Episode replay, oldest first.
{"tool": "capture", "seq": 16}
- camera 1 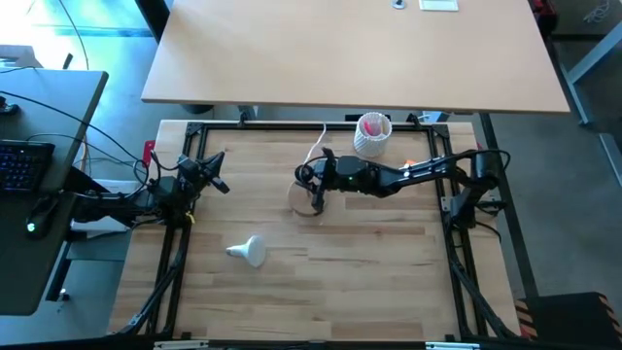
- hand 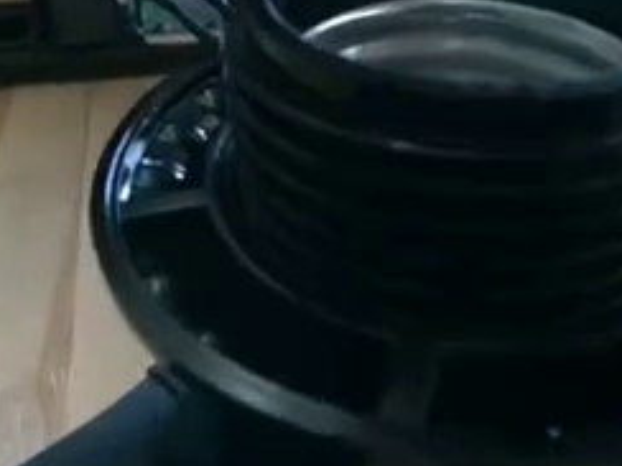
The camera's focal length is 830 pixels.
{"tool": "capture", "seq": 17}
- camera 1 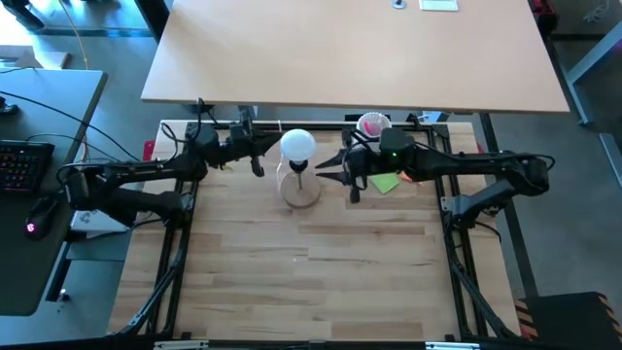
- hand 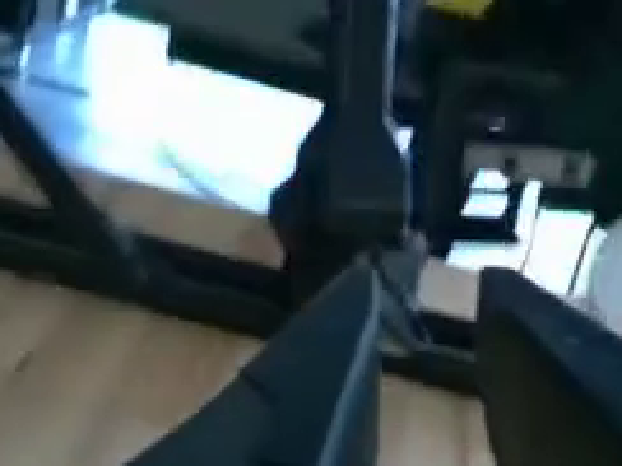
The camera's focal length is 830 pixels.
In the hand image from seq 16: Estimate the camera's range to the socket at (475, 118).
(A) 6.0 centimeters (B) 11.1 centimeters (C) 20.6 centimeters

A

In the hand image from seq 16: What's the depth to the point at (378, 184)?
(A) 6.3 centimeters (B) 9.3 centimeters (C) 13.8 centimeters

A

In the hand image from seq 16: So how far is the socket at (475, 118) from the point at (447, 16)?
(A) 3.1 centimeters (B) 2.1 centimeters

A

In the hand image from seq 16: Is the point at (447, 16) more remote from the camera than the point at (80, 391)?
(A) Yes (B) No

B

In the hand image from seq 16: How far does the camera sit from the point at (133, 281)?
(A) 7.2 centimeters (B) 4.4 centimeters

A

